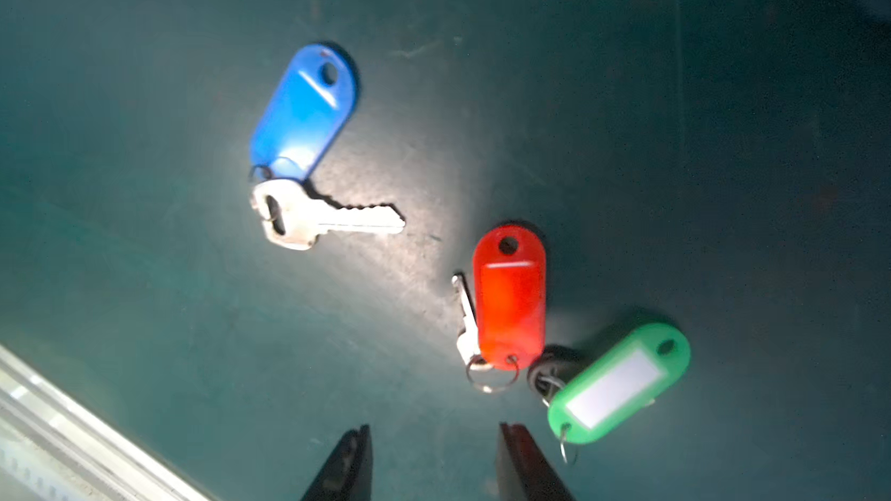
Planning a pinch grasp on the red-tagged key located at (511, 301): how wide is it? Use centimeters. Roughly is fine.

roughly 2 centimeters

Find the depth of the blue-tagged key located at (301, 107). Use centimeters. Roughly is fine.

Estimated at 11 centimeters.

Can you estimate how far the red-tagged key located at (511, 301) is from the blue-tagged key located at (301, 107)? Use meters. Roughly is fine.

Just about 0.09 meters.

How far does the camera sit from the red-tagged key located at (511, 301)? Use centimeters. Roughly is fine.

Maybe 11 centimeters.

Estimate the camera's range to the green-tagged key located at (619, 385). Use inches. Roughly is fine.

I'd say 4 inches.

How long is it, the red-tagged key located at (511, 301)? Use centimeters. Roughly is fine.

It's about 5 centimeters long.

